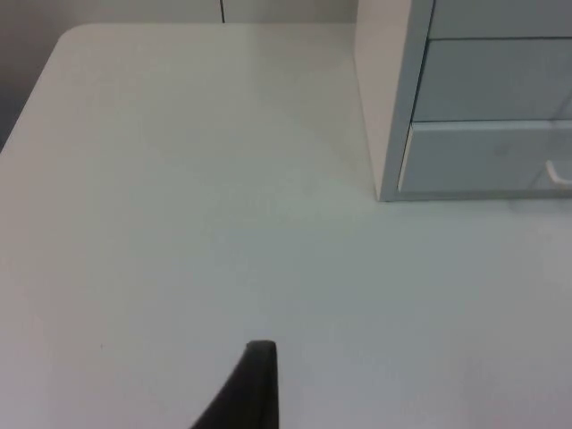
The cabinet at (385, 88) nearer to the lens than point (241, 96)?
yes
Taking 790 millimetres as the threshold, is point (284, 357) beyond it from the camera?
no
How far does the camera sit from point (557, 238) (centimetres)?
50 centimetres
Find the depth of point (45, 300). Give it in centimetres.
46 centimetres
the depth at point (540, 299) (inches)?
18 inches
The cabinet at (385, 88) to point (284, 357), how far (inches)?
10 inches
